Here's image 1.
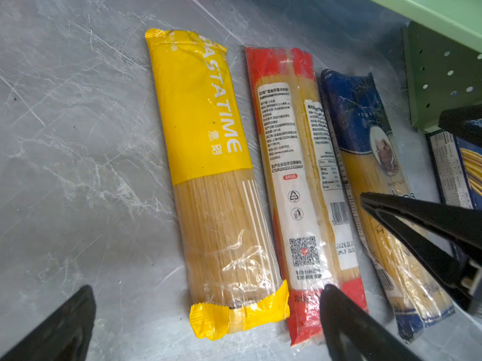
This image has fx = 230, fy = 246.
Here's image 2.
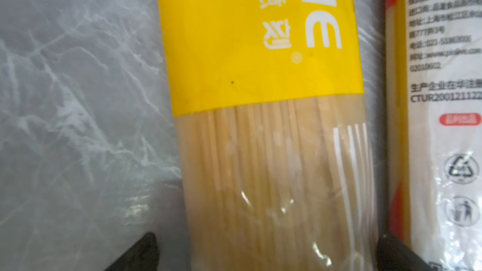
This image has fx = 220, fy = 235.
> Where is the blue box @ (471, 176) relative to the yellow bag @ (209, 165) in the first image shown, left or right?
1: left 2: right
2
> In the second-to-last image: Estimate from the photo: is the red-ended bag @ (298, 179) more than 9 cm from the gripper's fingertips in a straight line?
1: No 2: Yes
2
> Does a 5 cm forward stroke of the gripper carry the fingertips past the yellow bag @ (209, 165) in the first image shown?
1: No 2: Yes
1
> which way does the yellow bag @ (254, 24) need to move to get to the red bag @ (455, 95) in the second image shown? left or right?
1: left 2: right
2
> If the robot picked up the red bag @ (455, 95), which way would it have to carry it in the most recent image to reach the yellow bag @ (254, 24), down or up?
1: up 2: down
1
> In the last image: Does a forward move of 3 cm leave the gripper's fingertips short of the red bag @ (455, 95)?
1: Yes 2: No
2
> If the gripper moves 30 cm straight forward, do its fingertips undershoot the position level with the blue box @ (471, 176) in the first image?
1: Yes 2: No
2
